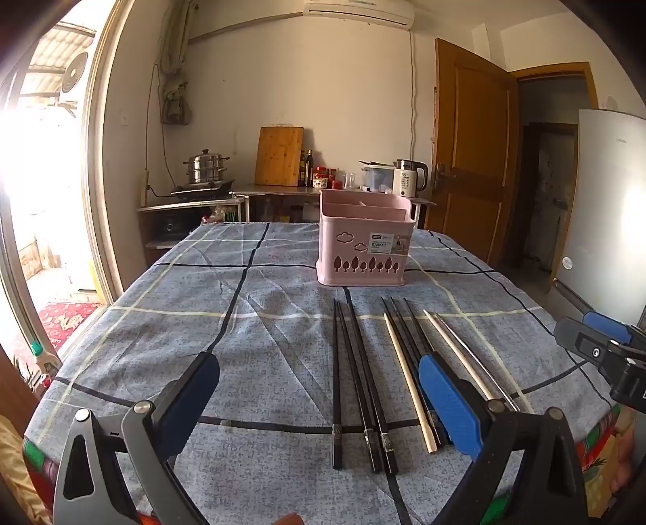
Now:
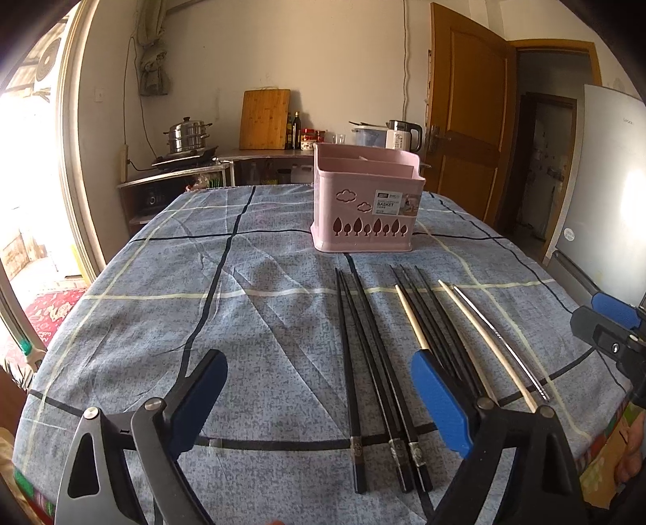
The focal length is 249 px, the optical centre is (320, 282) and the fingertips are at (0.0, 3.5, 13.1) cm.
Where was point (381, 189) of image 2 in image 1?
[375, 231]
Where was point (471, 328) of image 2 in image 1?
[448, 349]
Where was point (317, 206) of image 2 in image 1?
[321, 246]
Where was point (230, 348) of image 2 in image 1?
[243, 355]
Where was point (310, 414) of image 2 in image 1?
[302, 406]
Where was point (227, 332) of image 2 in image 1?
[241, 343]
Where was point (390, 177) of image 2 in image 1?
[383, 221]
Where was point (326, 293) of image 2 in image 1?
[324, 318]
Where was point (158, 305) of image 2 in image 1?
[183, 320]
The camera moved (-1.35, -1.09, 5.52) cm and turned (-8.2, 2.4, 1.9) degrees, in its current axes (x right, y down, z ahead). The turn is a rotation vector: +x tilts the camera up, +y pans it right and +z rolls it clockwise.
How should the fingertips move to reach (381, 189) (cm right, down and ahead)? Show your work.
In image 1: (375, 231)
Lens distortion: too large to triangulate
Depth by eye: about 29.5 cm
Right of the camera: about 7.8 cm
Down from the camera: about -11.9 cm
Offset = (right, down, depth) - fingertips = (7.8, -11.9, 29.5) - (0.0, 3.5, 13.1) = (7.8, -15.4, 16.4) cm
Between the fingers? no
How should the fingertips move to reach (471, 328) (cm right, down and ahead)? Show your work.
In image 1: (448, 349)
Lens distortion: too large to triangulate
Depth by eye: about 22.0 cm
Right of the camera: about 15.7 cm
Down from the camera: about 4.7 cm
Offset = (right, down, depth) - fingertips = (15.7, 4.7, 22.0) - (0.0, 3.5, 13.1) = (15.7, 1.2, 8.9) cm
Between the fingers? no
